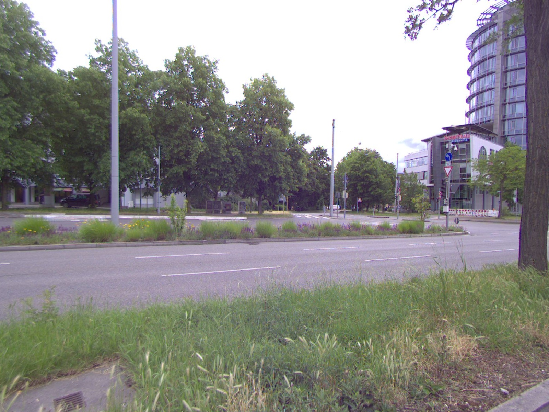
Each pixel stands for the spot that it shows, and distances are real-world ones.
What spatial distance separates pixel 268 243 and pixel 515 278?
9.30 metres

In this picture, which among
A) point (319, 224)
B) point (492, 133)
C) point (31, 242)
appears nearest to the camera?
point (31, 242)

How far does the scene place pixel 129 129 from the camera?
95.0 ft

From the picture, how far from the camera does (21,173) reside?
26168mm

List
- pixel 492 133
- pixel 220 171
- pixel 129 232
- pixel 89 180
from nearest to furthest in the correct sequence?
1. pixel 129 232
2. pixel 220 171
3. pixel 89 180
4. pixel 492 133

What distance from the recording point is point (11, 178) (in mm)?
26418

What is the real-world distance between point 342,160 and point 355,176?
28.4ft

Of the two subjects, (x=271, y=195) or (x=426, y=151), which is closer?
(x=271, y=195)

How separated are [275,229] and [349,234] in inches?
158

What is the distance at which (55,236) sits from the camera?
1207 centimetres

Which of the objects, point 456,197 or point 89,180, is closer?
point 89,180

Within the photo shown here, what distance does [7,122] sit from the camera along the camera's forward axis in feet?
73.4

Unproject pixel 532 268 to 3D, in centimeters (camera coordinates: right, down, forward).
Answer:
(446, 104, 600)

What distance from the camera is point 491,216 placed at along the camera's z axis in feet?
155

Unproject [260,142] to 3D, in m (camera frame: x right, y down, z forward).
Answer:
(-1.33, -5.85, 32.48)

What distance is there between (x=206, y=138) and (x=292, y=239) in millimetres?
19282

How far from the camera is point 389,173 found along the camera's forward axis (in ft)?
213

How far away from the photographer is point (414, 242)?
1573 centimetres

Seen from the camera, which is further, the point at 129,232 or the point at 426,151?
the point at 426,151

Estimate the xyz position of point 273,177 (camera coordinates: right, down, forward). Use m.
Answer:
(-0.10, -2.96, 36.92)

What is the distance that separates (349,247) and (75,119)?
84.2ft

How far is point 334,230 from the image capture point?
1810 centimetres

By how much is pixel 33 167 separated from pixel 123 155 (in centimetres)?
725
